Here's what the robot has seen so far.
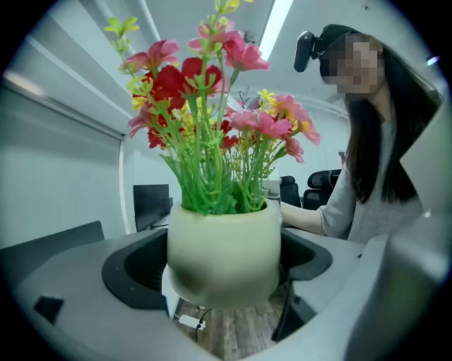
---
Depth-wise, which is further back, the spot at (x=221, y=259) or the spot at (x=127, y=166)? spot at (x=127, y=166)
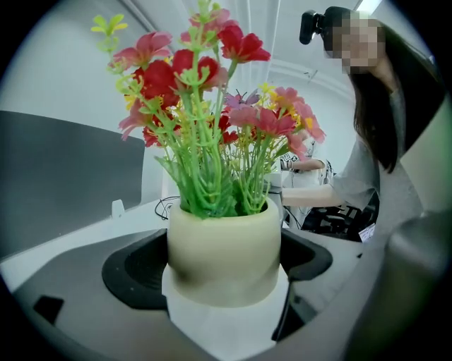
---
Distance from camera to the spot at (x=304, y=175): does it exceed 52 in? no
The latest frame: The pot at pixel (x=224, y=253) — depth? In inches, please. 2.0
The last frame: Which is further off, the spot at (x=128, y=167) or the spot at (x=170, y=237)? spot at (x=128, y=167)
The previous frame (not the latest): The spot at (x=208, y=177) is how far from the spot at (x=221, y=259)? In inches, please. 1.9
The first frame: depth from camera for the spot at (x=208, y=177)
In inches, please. 2.6
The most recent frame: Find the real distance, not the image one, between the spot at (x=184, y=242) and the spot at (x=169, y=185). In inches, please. 33.3
